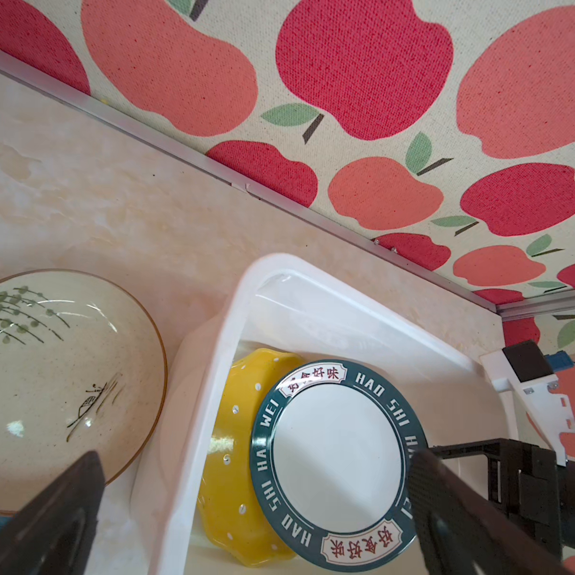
Horizontally, the lettered plate @ 336,458 is offset from the gripper to the right.
Centering the tool tip on the yellow plate @ 227,448 calls for a sideways translation of 2.8 centimeters left.
Projected onto the approach axis, the distance from the fingertips to the lettered plate @ 336,458 comes to 13.1 centimeters.
The forward offset of the yellow plate @ 227,448 from the gripper's fingertips along the approach axis is 13.7 centimeters.
